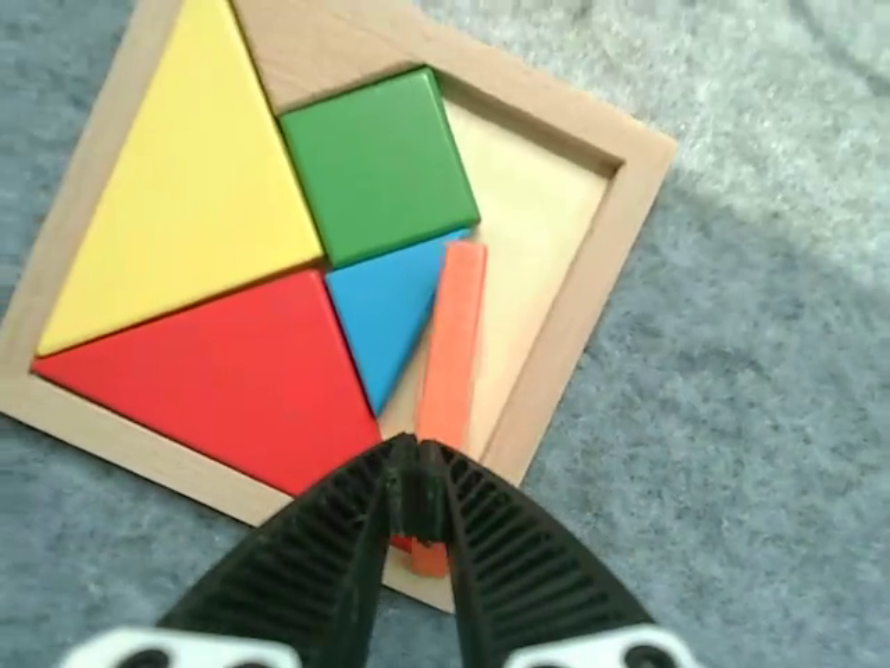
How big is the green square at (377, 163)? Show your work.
True span ≈ 3.5 cm
Endpoints: (354, 91), (405, 246)
Apparent span = sqrt((405 - 354)^2 + (246 - 91)^2) = 163 px
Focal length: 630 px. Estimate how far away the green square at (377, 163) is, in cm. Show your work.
Distance from the camera = focal length * true span / apparent span = 630 * 3.5 / 163 = 13.5 cm
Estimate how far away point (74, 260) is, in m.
0.139
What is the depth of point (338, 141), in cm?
13.8
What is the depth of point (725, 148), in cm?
15.1
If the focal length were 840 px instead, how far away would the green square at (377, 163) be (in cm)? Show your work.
Distance from the camera = focal length * true span / apparent span = 840 * 3.5 / 163 = 18.0 cm
